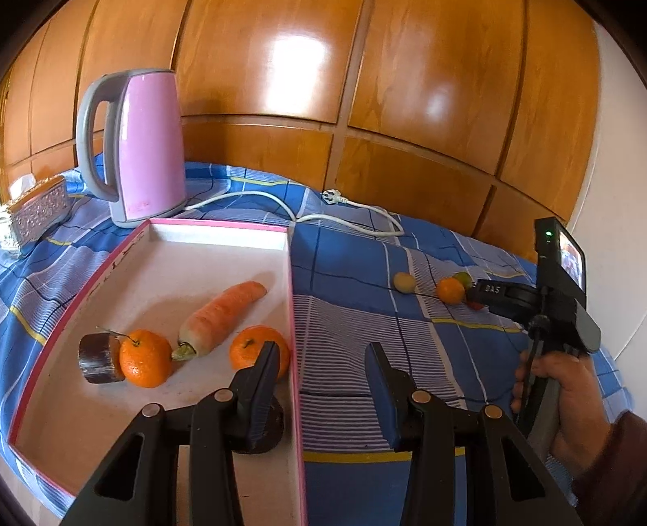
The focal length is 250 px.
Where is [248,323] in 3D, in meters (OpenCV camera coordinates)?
(-0.061, 0.049, 0.195)

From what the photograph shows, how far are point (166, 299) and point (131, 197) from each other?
0.655 ft

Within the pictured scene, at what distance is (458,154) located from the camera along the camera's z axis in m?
0.46

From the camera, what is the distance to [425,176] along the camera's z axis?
0.49 meters

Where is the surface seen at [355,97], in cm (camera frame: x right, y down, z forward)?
(6.2, -32.5, 41.0)

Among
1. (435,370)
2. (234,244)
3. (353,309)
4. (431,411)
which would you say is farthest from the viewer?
(234,244)

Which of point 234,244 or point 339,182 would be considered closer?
point 234,244

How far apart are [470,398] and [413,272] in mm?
195

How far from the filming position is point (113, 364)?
0.337ft

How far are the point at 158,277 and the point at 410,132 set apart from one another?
1.640ft

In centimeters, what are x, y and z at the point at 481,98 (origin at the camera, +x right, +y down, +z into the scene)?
(34.6, -37.0, 37.9)

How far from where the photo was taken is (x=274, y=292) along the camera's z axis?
0.23m

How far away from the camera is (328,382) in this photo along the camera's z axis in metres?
0.17

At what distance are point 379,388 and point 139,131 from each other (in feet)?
1.26

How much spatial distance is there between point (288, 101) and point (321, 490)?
552 mm

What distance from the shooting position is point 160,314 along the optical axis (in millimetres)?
180

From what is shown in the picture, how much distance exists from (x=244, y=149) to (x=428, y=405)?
1.730 ft

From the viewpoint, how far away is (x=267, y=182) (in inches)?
19.08

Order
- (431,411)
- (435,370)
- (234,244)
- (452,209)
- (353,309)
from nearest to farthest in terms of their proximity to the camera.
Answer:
(431,411) < (435,370) < (353,309) < (234,244) < (452,209)

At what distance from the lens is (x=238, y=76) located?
1.240 ft

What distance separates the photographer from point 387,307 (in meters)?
0.26

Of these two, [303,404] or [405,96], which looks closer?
[303,404]

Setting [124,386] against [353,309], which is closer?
[124,386]
